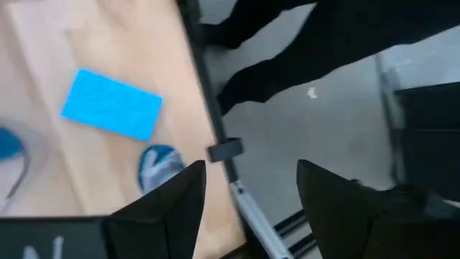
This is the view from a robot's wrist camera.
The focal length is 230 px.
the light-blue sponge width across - 0.062 meters
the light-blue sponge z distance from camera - 0.292 meters
